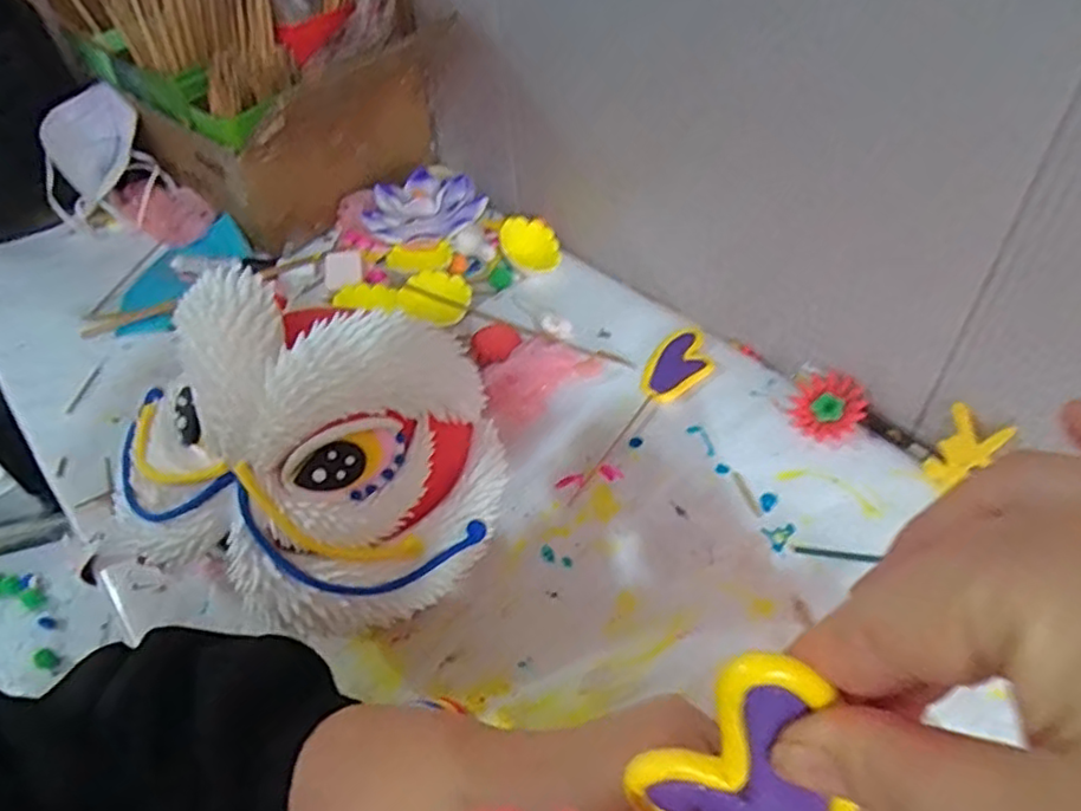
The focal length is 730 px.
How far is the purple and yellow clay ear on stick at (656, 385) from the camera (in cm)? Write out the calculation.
Opposite edges: (566, 502), (713, 363)
Real size ≈ 14.4 cm
Size in pixels = √((713 - 566)² + (502 - 363)²) = 202 px
Depth = focal length × real size / size in pixels = 730 × 14.4 / 202 = 52.0 cm
